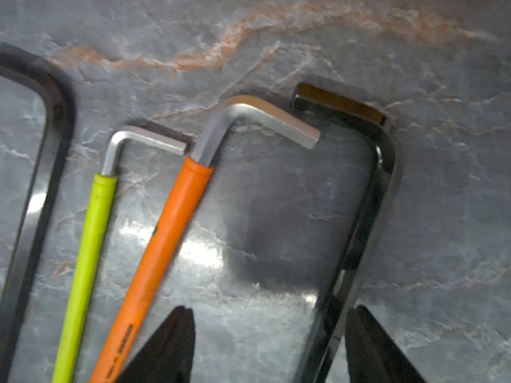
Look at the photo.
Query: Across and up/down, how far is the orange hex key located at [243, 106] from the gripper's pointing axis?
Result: left: 0.9 cm / up: 5.7 cm
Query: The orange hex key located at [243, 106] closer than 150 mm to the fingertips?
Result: yes
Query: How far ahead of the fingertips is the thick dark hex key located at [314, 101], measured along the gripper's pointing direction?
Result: roughly 4.0 cm
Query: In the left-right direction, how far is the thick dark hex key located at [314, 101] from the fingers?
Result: right: 1.7 cm
